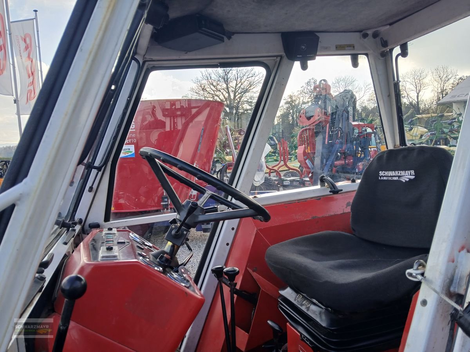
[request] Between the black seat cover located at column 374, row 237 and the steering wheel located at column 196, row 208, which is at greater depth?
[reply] The farther one is the black seat cover.
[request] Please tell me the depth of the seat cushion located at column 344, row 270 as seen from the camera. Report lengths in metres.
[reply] Its depth is about 1.633 metres.
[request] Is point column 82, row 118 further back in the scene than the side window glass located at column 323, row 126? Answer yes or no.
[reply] no
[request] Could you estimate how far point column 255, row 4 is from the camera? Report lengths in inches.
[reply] Approximately 69.6 inches.
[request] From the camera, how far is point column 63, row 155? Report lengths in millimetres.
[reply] I'd estimate 1054 millimetres.
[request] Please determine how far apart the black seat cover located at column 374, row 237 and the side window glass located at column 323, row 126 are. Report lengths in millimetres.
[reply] I get 562 millimetres.
